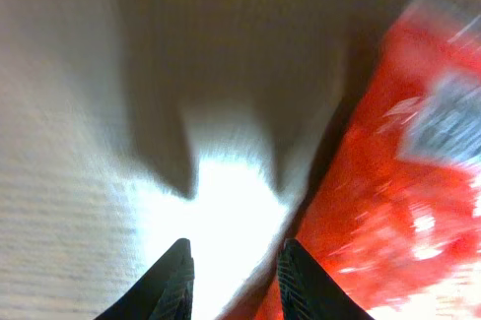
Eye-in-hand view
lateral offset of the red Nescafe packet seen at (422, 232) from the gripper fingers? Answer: Estimate: 58 mm to the right.
